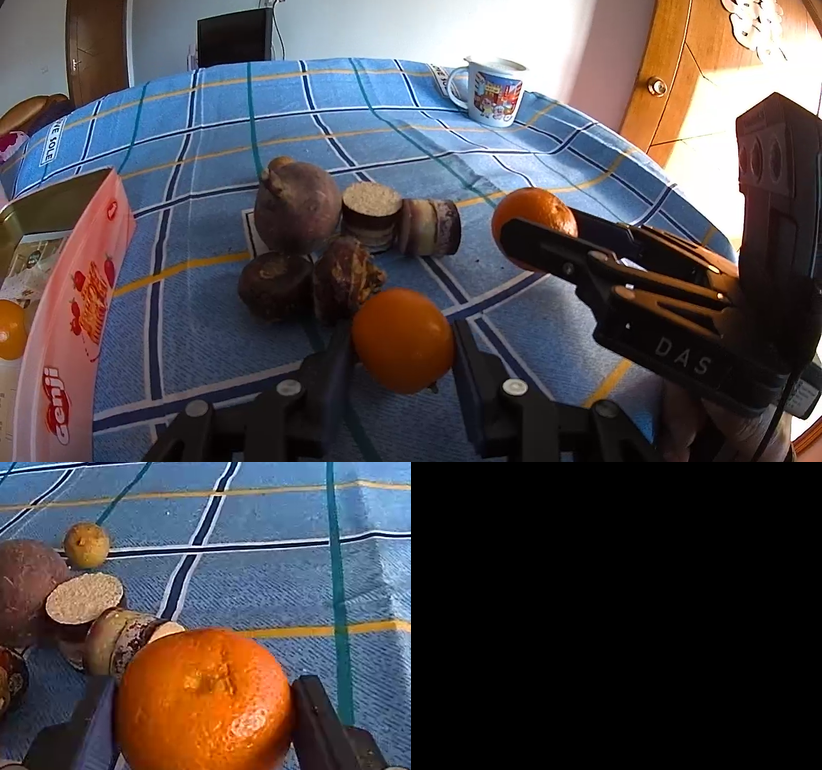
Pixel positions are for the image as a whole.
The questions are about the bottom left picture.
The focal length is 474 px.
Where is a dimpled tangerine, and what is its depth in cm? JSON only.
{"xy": [203, 715], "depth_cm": 10.0}
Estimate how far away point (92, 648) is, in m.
0.166
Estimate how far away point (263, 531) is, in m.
0.275
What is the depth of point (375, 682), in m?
0.158
